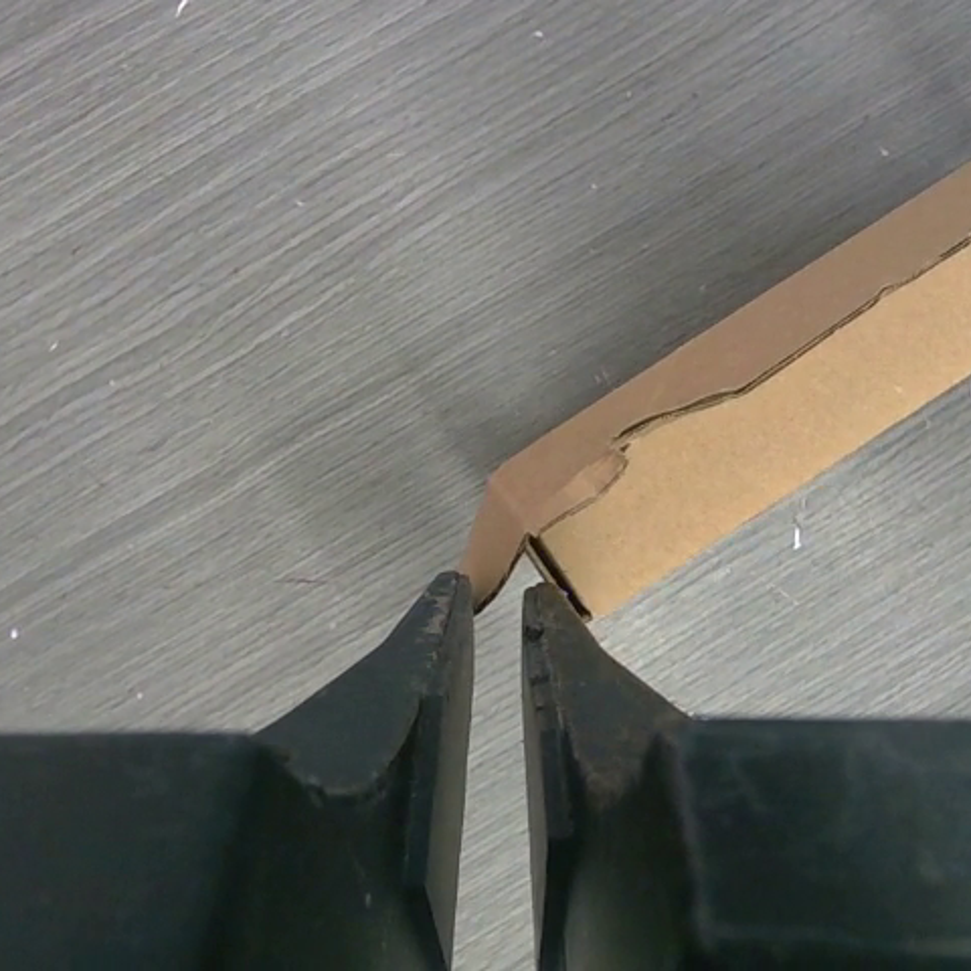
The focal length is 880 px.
The forward distance from the fingertips along the gripper's pointing direction to the cardboard at x=654, y=474 is 2.0 centimetres.
With respect to the gripper tips, the lateral displacement of the cardboard at x=654, y=474 is 2.9 centimetres to the right.
